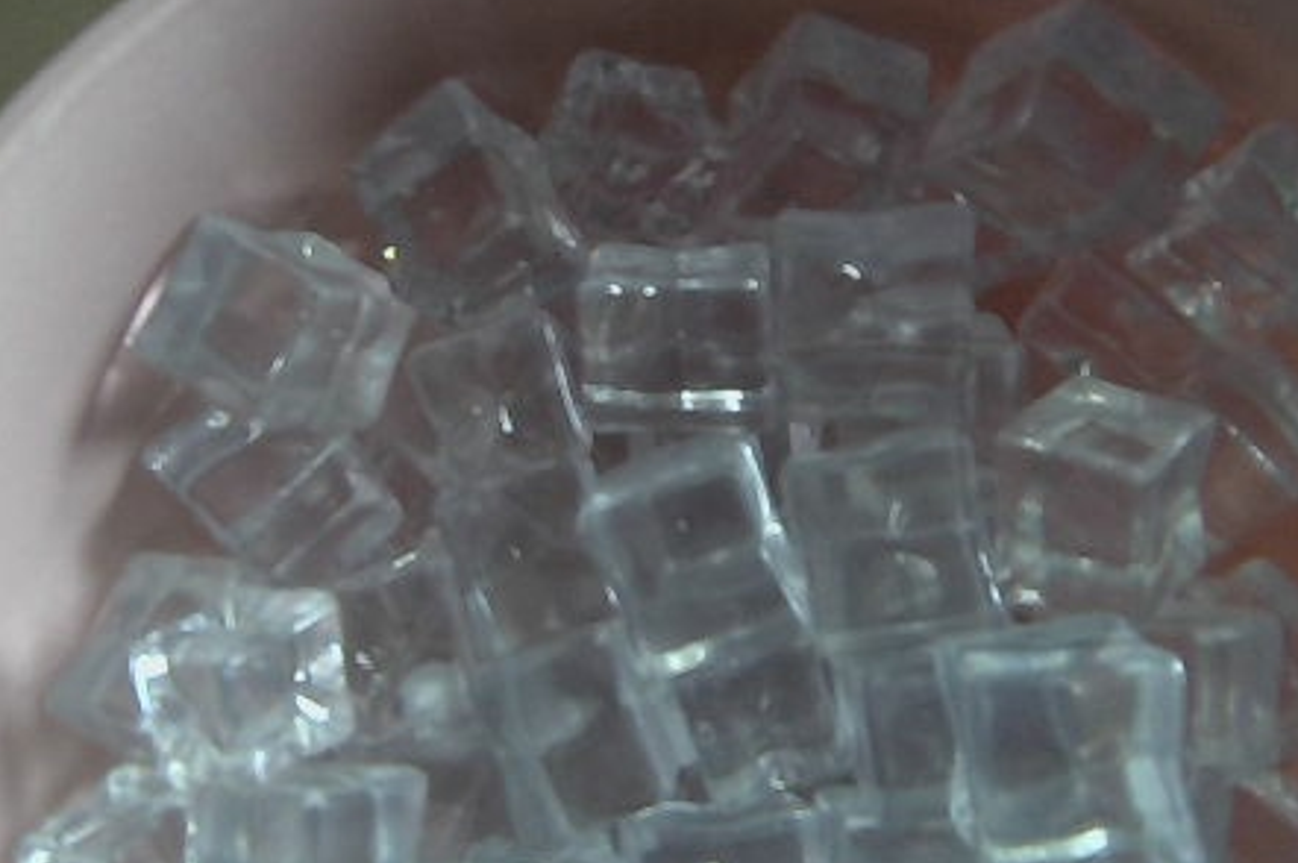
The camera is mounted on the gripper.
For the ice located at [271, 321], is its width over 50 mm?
no
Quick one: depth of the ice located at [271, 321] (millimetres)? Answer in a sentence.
It's about 165 mm away.
